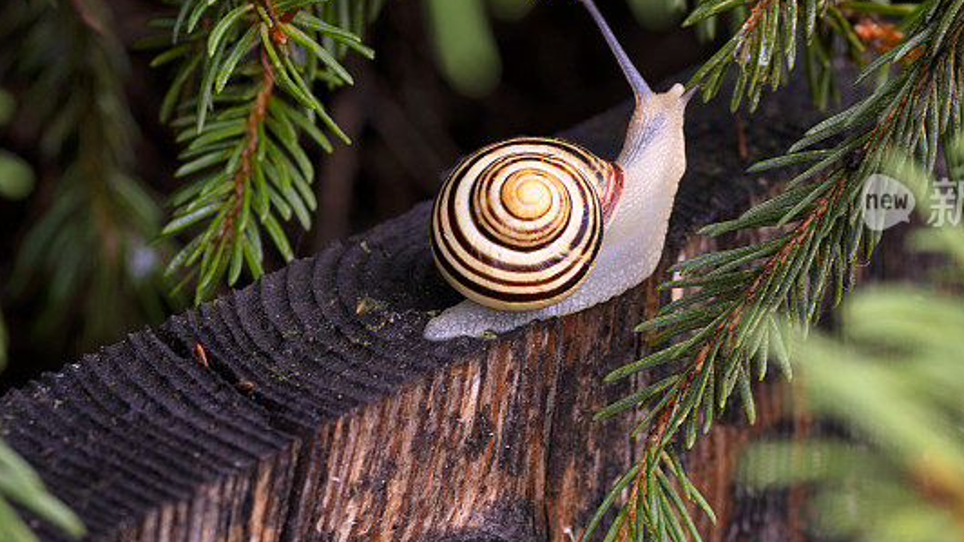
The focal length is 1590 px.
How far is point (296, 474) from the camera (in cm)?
15.5
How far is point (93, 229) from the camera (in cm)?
23.0
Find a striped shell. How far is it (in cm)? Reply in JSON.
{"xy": [522, 222], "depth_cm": 18.1}
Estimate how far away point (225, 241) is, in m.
0.18
